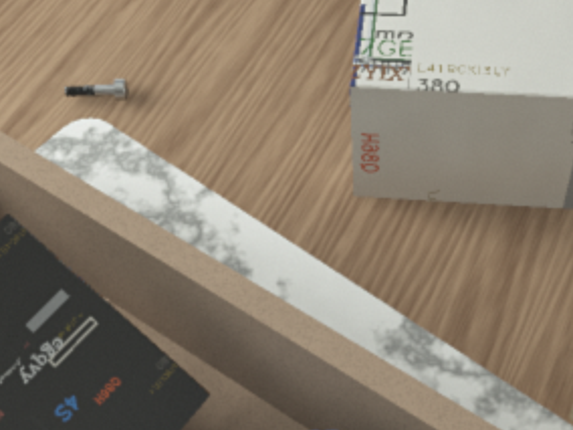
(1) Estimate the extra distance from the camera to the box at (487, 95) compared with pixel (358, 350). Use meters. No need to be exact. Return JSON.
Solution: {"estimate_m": 0.07}
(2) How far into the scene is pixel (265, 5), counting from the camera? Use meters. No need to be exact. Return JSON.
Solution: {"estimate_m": 0.59}
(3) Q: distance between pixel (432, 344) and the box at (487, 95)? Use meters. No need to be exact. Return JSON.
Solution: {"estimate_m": 0.11}
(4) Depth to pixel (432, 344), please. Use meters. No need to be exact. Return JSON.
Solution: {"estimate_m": 0.44}
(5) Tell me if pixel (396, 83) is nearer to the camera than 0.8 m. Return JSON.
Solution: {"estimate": true}
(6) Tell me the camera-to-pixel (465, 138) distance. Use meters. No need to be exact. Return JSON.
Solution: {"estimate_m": 0.45}
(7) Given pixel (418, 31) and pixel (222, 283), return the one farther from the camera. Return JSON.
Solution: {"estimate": "pixel (418, 31)"}
